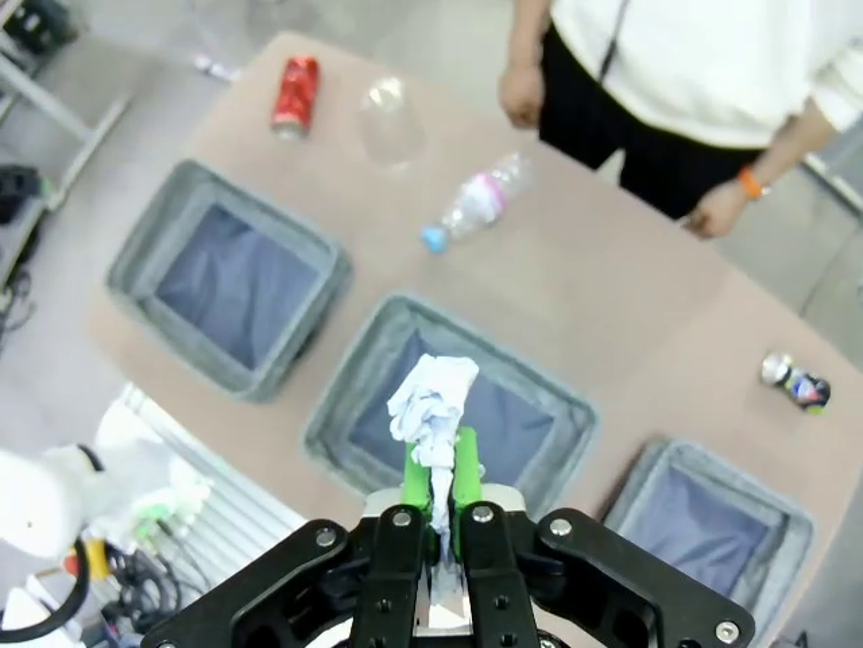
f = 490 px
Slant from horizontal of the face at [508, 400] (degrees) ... 3
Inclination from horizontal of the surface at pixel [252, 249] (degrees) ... 2
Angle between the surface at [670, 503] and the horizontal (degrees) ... 1
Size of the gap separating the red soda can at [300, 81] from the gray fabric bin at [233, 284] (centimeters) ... 9.4
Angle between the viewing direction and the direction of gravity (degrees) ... 10
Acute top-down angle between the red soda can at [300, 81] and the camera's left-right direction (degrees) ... 85
